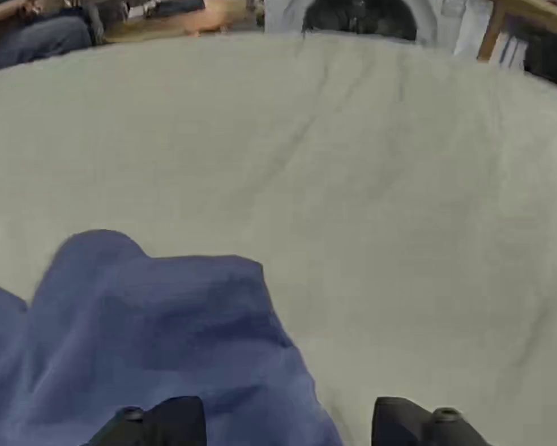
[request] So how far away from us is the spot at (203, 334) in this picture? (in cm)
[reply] 18.1 centimetres
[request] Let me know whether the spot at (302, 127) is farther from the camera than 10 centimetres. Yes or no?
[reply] yes
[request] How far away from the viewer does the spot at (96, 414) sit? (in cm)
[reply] 16.0 centimetres
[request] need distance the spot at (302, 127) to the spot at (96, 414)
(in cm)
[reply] 29.4 centimetres
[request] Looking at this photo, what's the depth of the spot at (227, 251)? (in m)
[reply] 0.206 metres
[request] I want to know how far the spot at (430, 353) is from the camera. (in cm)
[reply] 15.8 centimetres
